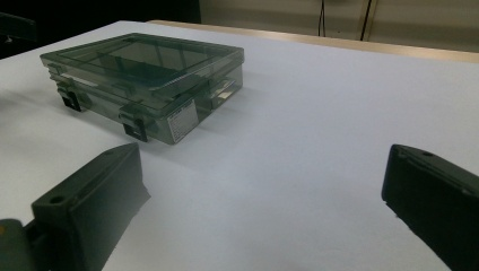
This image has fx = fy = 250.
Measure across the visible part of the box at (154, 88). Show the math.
Real size ≈ 20.3 cm
Edge pixels: (51, 75), (227, 98)
Size in the image = sqrt((227 - 51)^2 + (98 - 75)^2) = 177 px
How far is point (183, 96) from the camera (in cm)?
22.1
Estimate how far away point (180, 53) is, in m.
0.33
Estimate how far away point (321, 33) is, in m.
1.44
